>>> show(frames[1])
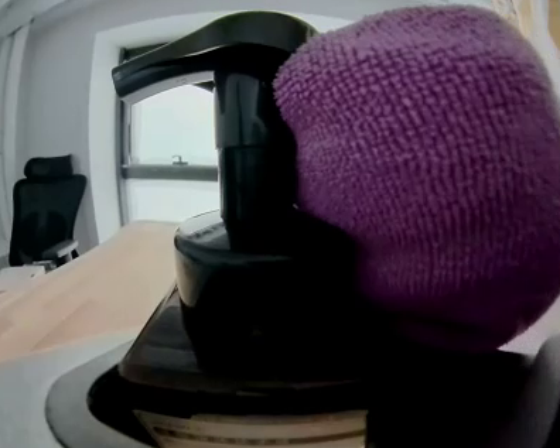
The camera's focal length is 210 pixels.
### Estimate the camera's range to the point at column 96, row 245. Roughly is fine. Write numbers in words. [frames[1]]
one hundred eight centimetres

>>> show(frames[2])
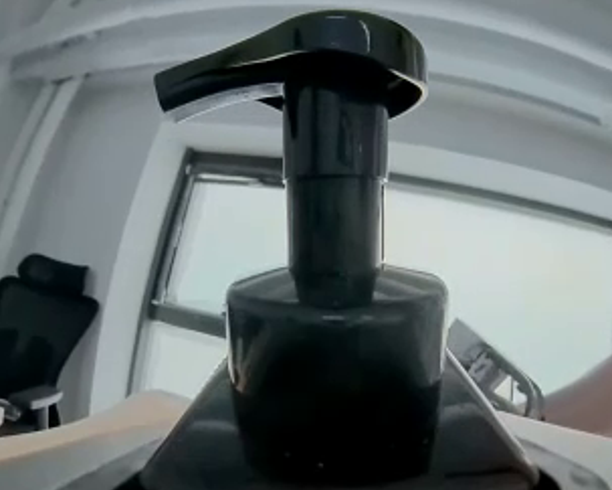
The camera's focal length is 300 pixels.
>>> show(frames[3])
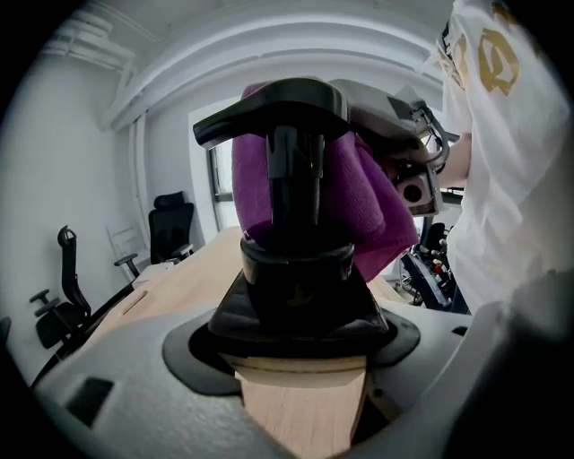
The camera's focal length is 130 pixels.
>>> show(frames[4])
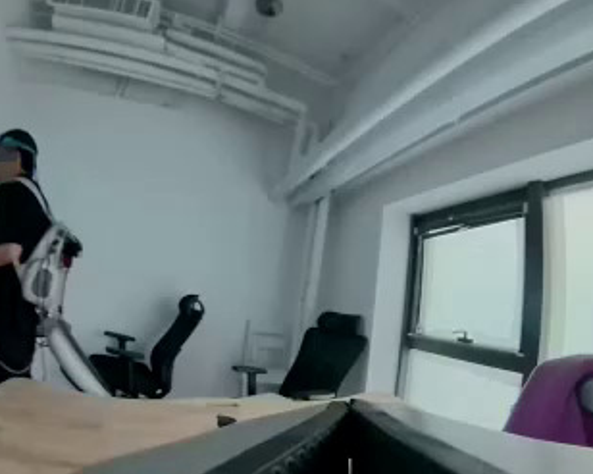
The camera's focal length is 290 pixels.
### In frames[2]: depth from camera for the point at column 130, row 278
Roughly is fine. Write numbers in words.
one hundred thirty-five centimetres

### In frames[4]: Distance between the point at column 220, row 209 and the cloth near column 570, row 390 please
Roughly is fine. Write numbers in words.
two hundred sixty-three centimetres

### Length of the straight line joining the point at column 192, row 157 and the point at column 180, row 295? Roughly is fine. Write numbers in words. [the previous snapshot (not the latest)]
one hundred thirty-two centimetres

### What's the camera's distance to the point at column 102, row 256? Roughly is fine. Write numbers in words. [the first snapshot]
forty-five centimetres

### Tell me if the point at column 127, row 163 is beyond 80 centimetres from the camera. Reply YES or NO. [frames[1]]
YES

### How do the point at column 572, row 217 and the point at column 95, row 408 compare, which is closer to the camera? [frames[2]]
the point at column 95, row 408

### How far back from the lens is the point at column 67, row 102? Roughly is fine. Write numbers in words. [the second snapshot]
one hundred thirty-seven centimetres

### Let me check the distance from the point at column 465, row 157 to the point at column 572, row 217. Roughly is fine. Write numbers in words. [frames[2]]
eighty centimetres

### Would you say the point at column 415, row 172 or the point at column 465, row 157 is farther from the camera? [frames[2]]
the point at column 415, row 172

